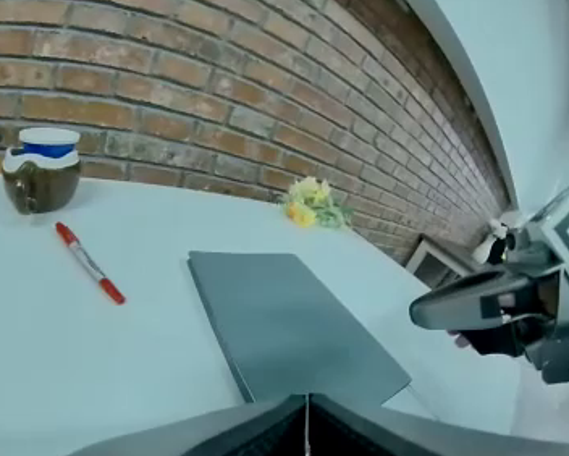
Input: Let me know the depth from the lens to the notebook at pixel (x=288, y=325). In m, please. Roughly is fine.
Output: 0.20 metres.
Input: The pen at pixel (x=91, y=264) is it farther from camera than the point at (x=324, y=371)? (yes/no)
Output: Yes.
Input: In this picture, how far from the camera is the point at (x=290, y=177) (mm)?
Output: 715 millimetres.
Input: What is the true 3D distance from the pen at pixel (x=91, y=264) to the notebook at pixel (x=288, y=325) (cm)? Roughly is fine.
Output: 19 centimetres.
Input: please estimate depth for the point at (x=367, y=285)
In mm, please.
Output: 361 millimetres.
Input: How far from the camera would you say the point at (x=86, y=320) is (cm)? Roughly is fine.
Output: 15 centimetres.
